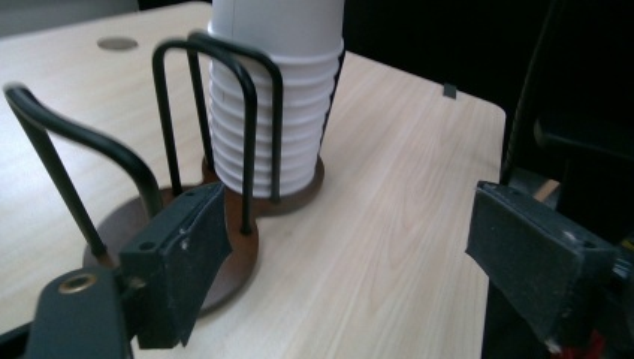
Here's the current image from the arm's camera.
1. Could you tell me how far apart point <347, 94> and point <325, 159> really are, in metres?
about 0.150 metres
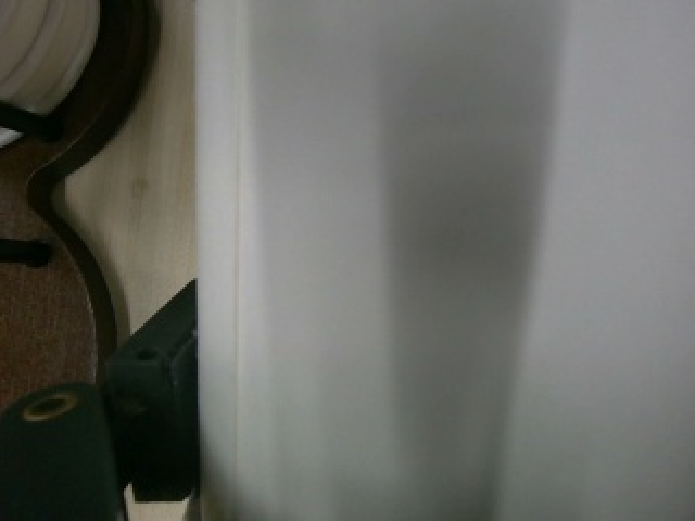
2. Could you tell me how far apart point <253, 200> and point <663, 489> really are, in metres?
about 0.063 metres
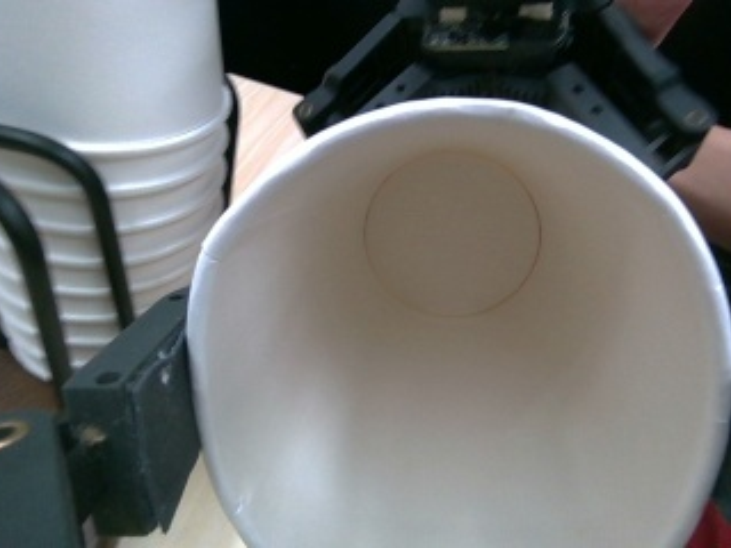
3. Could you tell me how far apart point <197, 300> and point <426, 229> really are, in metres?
about 0.080 metres
